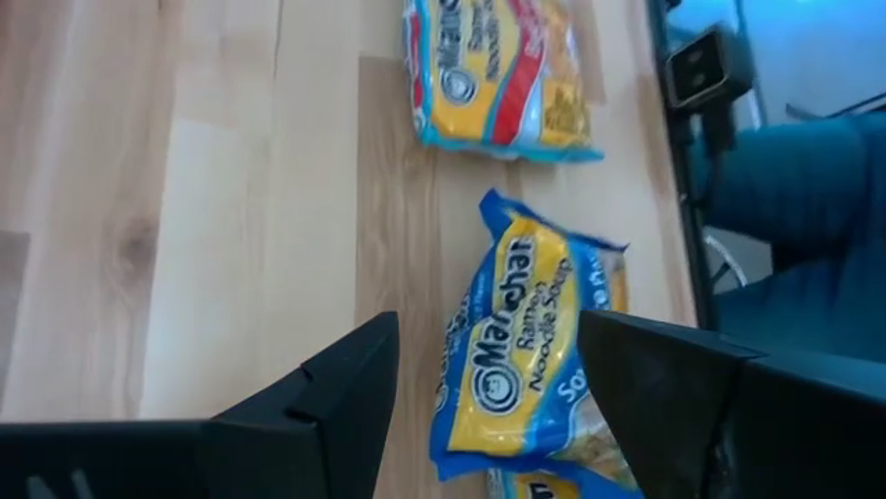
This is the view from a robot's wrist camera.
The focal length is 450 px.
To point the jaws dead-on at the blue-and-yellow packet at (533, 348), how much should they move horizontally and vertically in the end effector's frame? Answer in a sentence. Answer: Aiming the tool tip at the blue-and-yellow packet at (533, 348) without moving forward requires 28 millimeters right and 54 millimeters down.
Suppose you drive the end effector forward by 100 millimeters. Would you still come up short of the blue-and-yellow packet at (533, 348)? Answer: No.
